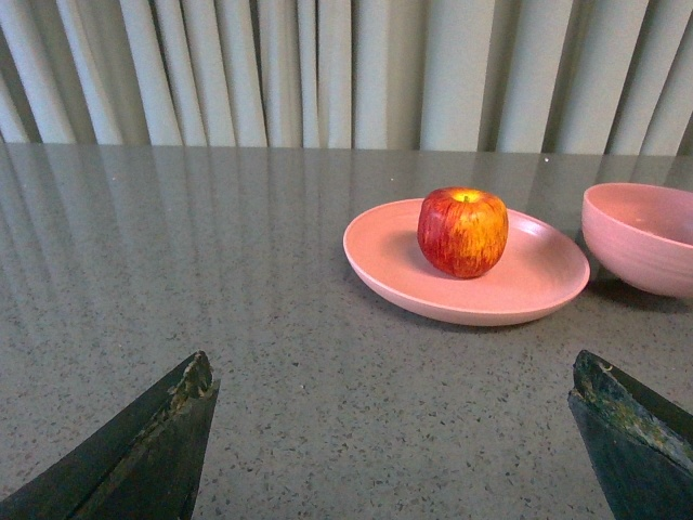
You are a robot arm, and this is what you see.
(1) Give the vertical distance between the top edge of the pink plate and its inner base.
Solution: 24 millimetres
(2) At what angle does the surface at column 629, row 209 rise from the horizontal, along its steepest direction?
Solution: 64 degrees
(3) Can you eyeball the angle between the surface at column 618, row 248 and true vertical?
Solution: 16 degrees
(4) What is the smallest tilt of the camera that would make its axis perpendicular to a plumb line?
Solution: 29 degrees
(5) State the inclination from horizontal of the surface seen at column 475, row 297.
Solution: 2 degrees
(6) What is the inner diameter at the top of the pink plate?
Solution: 181 millimetres
